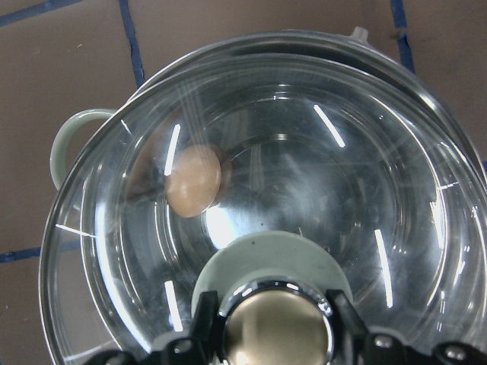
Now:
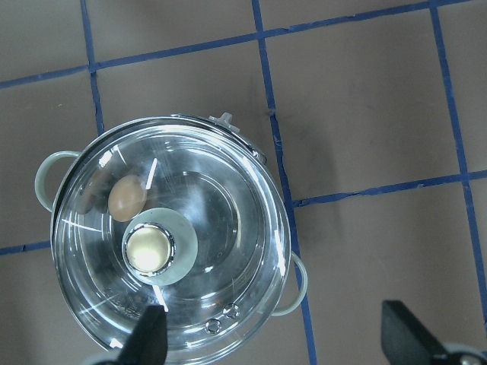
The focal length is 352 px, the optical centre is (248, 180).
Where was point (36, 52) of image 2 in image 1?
out of view
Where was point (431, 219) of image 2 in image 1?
out of view
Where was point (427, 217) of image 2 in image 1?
out of view
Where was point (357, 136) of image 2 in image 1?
out of view
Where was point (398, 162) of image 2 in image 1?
out of view
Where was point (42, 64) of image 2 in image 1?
out of view
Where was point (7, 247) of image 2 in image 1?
[29, 248]
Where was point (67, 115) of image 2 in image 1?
[91, 60]
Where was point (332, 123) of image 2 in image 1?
out of view
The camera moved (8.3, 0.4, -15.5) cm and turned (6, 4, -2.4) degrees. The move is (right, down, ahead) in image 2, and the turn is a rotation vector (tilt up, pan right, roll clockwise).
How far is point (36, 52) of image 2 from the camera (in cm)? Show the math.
Same point in image 1: out of view, so can't triangulate
Depth by eye ≈ 50.1 cm
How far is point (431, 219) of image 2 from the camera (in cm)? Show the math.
Same point in image 1: out of view, so can't triangulate
Depth by eye ≈ 46.7 cm
